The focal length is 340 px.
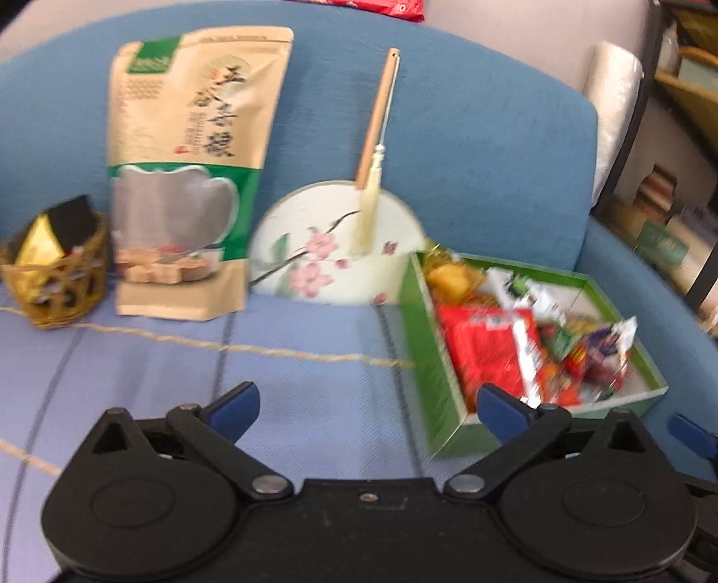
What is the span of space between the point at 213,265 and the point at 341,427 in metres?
0.185

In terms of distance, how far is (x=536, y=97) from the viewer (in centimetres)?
32.3

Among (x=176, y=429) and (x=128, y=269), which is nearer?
(x=176, y=429)

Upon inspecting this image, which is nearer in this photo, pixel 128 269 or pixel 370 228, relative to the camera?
pixel 128 269

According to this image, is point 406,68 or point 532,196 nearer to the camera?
point 406,68

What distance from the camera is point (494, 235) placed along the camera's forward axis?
1.249 feet

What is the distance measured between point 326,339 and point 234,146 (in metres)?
0.200

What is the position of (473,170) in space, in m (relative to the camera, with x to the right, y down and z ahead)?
(0.119, -0.157, 0.345)

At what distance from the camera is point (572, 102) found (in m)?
0.333

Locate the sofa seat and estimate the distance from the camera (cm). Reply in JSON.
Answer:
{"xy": [287, 386], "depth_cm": 27.1}

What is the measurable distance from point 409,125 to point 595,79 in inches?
13.88

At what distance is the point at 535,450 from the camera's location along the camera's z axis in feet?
0.225

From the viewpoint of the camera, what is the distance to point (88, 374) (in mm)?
210

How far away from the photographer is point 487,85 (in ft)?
1.016

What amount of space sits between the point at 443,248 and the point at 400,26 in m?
0.268

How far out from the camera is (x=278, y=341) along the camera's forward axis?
306 mm

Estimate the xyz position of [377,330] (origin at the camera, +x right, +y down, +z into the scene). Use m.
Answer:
(0.009, 0.023, 0.349)

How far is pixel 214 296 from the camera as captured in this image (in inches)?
11.60
